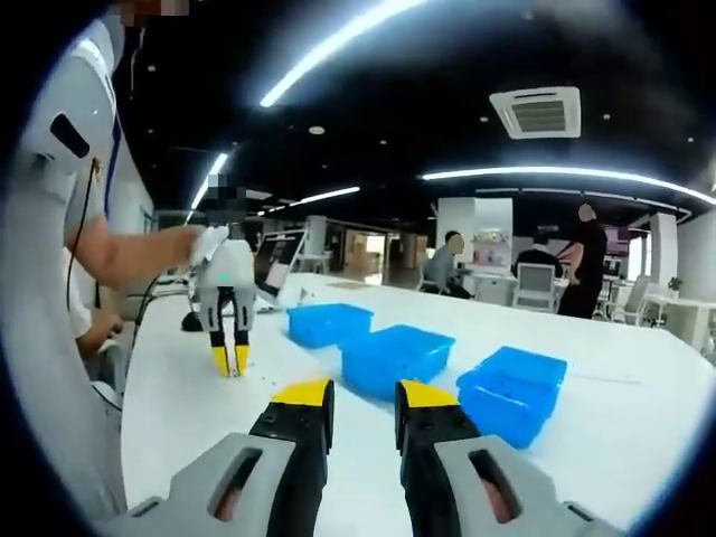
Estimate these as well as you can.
Between the spot at (278,148) and the spot at (361,415), the one more in the foreground is the spot at (361,415).
Weighing the spot at (531,116) against the spot at (290,254) for camera distance, the nearer is the spot at (290,254).
Seen from the camera, the spot at (440,278) lies further off than the spot at (258,289) by about 1833 millimeters.
As the crow flies, the spot at (477,397) to the spot at (278,148) is 4114 millimeters.
Looking through the camera, the spot at (477,397) is about 208 millimeters away.
Going straight from the spot at (258,289) to the spot at (440,278) covers 2211 millimeters.
